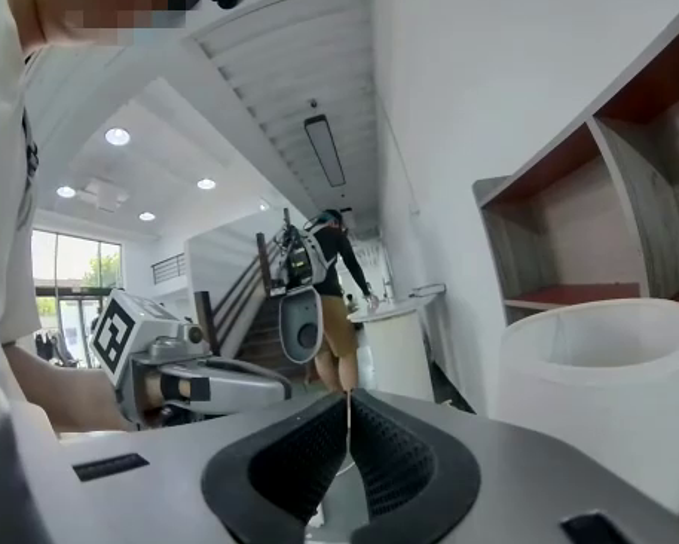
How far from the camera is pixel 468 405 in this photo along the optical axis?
43.91 inches

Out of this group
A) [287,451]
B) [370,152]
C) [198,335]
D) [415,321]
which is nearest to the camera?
[287,451]

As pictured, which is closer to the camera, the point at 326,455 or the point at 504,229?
the point at 326,455

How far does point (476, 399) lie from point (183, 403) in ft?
4.198

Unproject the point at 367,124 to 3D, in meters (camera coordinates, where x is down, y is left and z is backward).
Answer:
(-1.705, -0.300, -2.307)

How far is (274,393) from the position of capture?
0.535 feet

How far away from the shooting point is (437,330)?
165.4 cm

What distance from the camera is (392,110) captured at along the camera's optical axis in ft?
4.816

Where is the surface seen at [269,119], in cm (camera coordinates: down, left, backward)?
(-154.2, 72.9, -200.6)

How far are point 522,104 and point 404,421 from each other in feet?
2.007

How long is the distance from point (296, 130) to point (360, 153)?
99.3cm

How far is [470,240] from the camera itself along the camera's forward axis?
2.606ft

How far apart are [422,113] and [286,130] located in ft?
5.874

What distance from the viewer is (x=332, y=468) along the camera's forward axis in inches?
3.29

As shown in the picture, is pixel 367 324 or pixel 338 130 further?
pixel 338 130

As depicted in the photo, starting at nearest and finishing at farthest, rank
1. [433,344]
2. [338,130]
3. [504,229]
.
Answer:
[504,229], [433,344], [338,130]

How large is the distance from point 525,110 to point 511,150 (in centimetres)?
10.9

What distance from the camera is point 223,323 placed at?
3.858m

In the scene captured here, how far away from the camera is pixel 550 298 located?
1.002 ft

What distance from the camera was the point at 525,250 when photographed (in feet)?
1.330

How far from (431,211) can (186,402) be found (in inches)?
52.51

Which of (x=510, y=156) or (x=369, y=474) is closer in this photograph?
(x=369, y=474)

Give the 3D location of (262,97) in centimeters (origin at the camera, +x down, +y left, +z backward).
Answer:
(-157.8, 72.4, -171.0)
